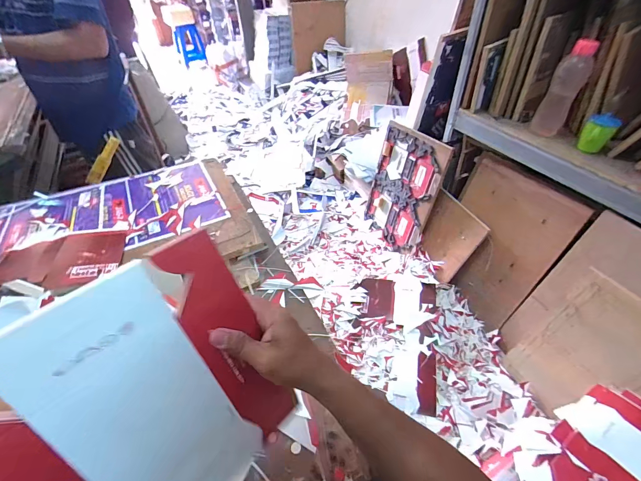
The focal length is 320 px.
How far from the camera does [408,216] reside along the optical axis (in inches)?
60.96

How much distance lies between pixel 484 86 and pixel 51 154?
5.485 ft

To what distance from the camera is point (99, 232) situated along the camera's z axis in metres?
0.724

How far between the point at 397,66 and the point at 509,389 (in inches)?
86.43

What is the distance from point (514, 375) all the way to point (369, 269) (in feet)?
2.331

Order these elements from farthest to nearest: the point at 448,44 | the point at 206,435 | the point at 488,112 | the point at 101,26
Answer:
the point at 448,44 > the point at 488,112 > the point at 101,26 > the point at 206,435

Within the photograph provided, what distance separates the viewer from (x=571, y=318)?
102.1 cm

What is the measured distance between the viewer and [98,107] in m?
1.099

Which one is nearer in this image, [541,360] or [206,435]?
[206,435]

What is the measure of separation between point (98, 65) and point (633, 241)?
5.633 feet

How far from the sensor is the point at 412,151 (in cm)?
149.8

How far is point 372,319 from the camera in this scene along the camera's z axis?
1367 mm

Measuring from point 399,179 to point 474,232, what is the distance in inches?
17.94

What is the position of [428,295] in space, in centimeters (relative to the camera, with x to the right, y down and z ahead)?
(47.2, 24.1, 137.6)

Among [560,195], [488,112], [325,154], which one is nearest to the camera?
[560,195]

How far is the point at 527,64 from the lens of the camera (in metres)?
1.053

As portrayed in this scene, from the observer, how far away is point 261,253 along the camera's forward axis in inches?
29.63

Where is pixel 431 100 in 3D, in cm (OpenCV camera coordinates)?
(52.5, -66.1, 148.8)

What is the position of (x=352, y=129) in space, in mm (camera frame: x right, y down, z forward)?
(232, -803, 2275)

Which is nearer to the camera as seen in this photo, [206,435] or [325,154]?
[206,435]

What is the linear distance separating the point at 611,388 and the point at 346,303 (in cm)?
90.1

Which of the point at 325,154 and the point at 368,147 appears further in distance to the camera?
the point at 325,154

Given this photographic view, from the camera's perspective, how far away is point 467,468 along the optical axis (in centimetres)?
34.2
